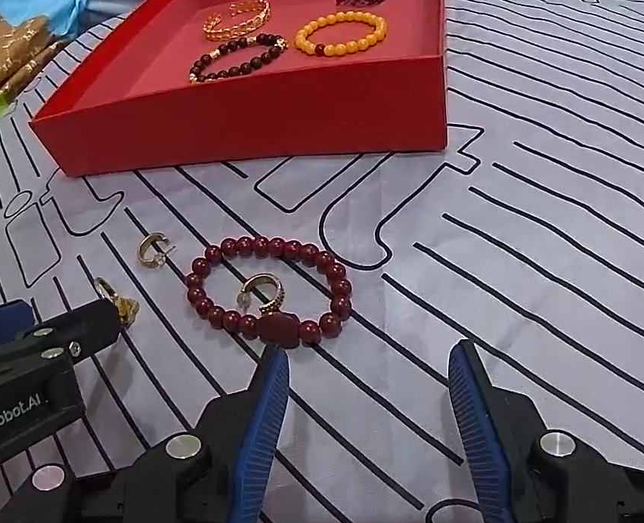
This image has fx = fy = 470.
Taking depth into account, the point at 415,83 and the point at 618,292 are 116 millimetres apart.
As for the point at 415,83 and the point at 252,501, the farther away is the point at 415,83.
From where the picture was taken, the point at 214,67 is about 313 millimetres away.
